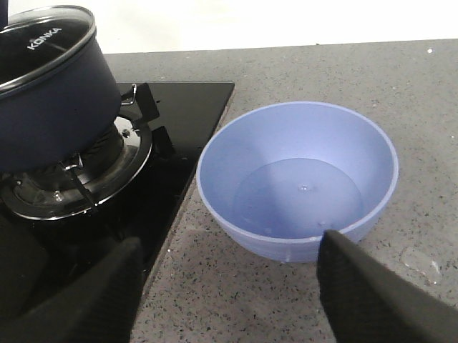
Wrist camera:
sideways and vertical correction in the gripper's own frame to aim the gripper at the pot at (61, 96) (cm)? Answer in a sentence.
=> The alignment correction needed for the pot at (61, 96) in the end effector's frame is 13.9 cm left and 2.1 cm up.
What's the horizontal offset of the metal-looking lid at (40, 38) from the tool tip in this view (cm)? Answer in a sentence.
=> Measured left/right from the fingertips, the metal-looking lid at (40, 38) sits 16.0 cm left.
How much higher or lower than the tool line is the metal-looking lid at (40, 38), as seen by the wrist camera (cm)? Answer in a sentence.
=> Relative to where the jaws point in the wrist view, the metal-looking lid at (40, 38) is 6.5 cm up.
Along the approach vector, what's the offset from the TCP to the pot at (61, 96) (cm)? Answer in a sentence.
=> The fingertips would draw level with the pot at (61, 96) after a forward move of 19.6 cm.
